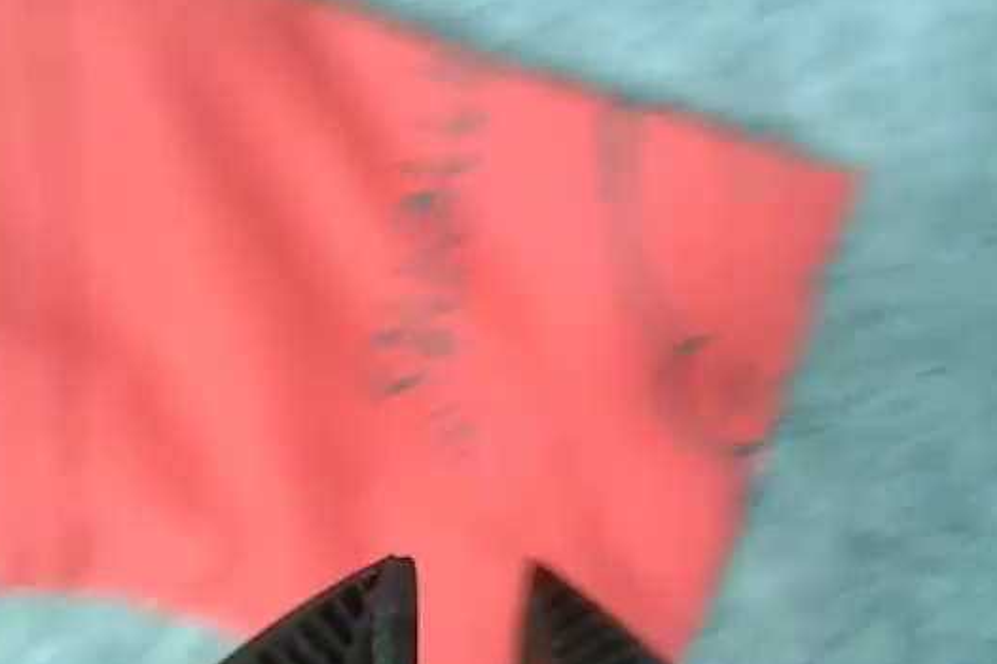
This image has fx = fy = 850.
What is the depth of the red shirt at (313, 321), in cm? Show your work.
Actual span ≈ 14.4 cm
Edge pixels: (214, 621), (410, 32)
Apparent span = √((410 - 214)² + (621 - 32)²) = 621 px
Distance from the camera = focal length · actual span / apparent span = 850 · 14.4 / 621 = 19.7 cm
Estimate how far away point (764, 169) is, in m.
0.177
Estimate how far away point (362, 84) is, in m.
0.169
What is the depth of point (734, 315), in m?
0.189
